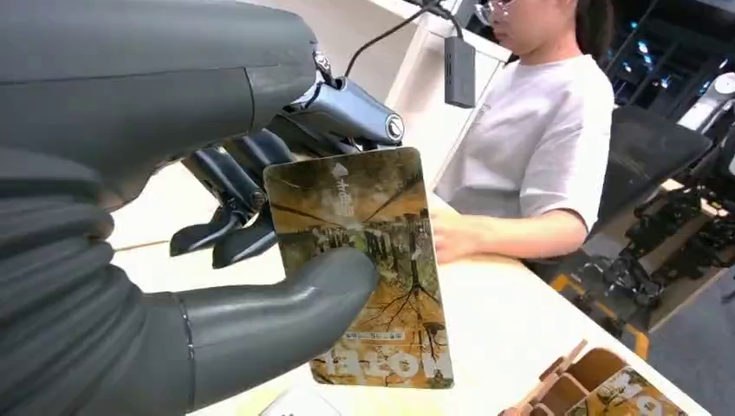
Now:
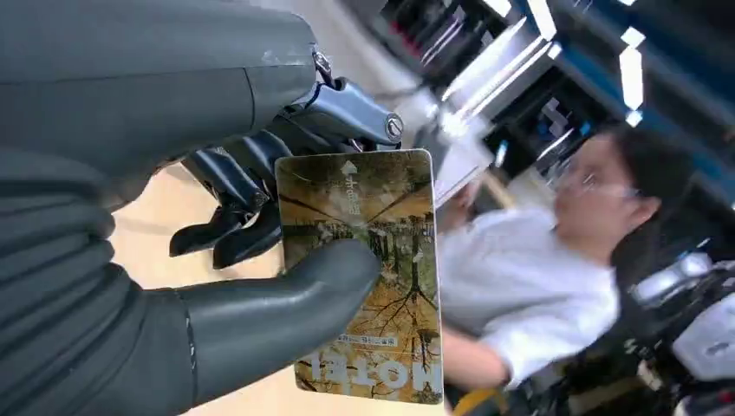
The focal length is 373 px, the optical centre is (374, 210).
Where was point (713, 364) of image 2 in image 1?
out of view
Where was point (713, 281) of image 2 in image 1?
out of view
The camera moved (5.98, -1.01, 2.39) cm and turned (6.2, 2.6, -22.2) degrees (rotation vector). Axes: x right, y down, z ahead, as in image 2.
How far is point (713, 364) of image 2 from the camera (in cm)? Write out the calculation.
Same point in image 1: out of view, so can't triangulate
Depth ≈ 127.9 cm
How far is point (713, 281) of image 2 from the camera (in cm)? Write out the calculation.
Same point in image 1: out of view, so can't triangulate
Depth ≈ 136.6 cm
